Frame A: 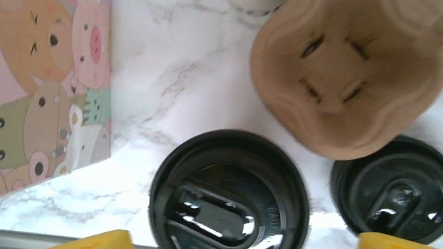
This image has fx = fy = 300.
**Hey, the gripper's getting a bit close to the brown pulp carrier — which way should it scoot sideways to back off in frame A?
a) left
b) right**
a

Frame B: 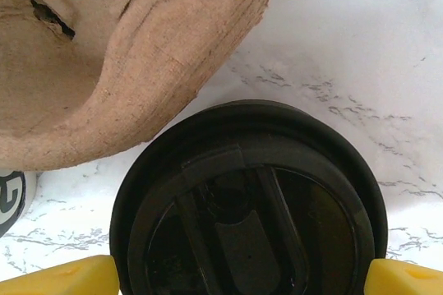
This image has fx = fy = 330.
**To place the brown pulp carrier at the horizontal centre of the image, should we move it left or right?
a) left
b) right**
b

